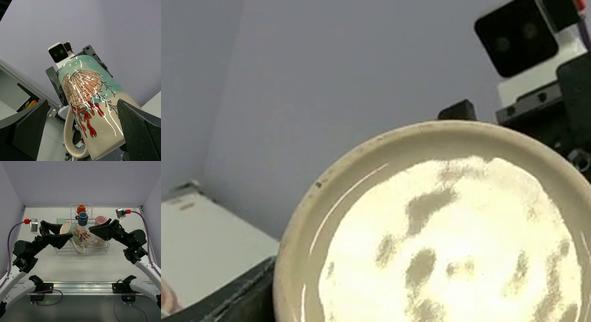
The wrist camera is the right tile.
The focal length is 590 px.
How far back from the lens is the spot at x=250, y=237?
About 97.8 cm.

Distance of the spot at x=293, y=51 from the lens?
About 97.8 cm.

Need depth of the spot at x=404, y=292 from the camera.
About 12.3 cm.

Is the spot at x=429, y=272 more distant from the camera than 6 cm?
Yep.

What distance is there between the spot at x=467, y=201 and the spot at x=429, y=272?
About 1.9 cm.

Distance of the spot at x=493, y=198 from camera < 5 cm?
Nope.

